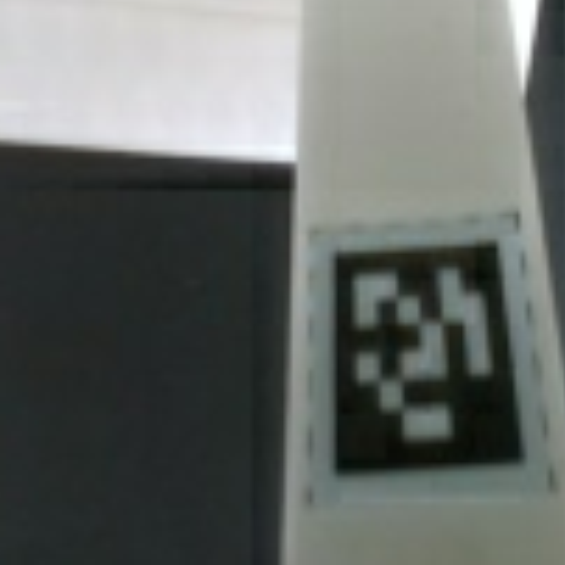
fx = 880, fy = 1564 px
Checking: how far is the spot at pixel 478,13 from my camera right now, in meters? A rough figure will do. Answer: 0.11m
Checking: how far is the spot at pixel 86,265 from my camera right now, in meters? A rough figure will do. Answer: 0.25m
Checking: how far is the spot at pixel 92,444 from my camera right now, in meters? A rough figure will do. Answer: 0.27m
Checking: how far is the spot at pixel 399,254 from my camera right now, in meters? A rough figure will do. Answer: 0.10m
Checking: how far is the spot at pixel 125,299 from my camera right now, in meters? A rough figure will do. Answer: 0.26m
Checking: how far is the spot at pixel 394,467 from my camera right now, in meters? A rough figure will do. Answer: 0.09m
